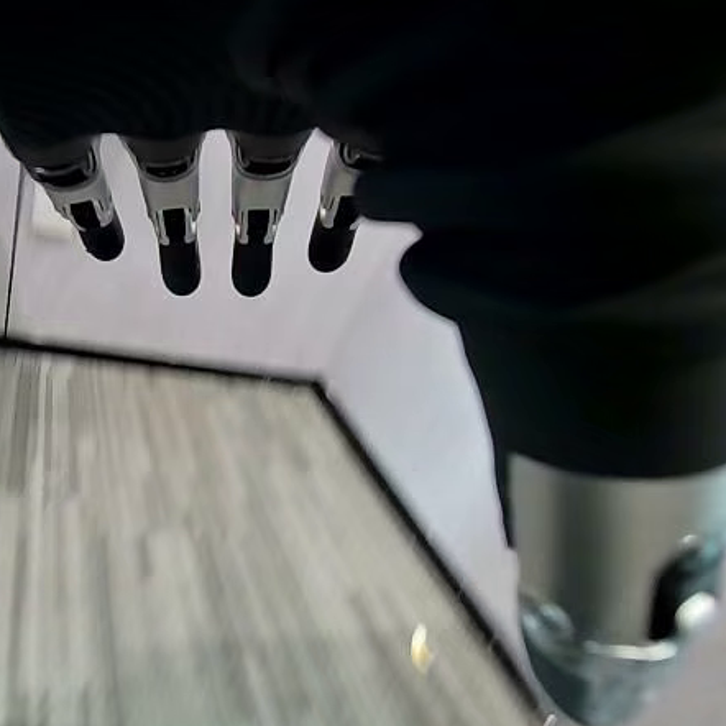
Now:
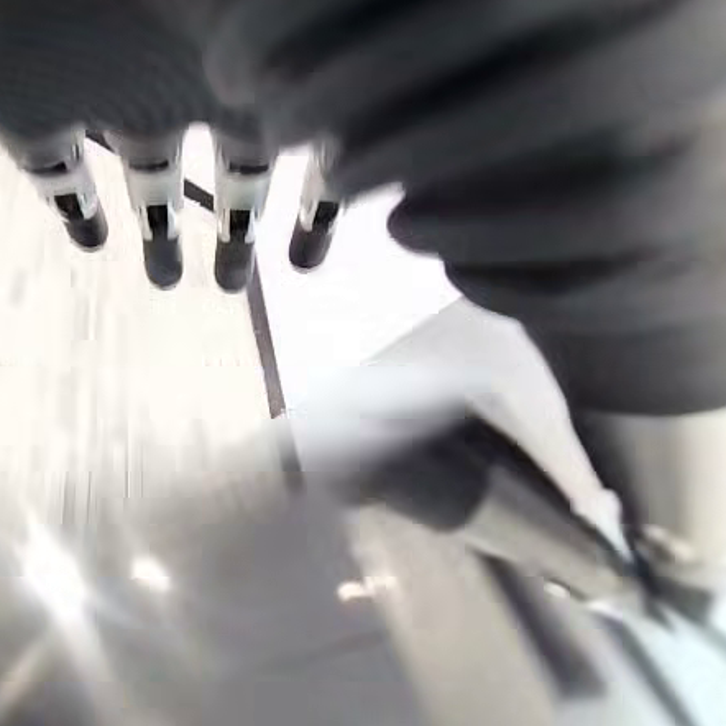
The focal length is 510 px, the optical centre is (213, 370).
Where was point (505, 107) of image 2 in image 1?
on the gripper
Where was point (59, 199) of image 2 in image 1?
on the gripper
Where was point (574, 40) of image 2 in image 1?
on the gripper
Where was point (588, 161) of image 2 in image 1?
on the gripper
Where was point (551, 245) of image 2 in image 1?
on the gripper
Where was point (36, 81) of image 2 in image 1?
on the gripper
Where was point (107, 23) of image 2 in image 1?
on the gripper
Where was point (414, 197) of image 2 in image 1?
on the gripper
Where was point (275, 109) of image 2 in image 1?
on the gripper
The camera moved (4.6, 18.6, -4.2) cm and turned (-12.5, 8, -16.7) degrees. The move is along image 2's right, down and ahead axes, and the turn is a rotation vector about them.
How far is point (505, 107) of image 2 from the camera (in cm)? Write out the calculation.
In image 1: it moves with the camera, so can't triangulate
Depth ≈ 4.7 cm
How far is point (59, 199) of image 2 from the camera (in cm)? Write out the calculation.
In image 1: it moves with the camera, so can't triangulate
Depth ≈ 11.1 cm
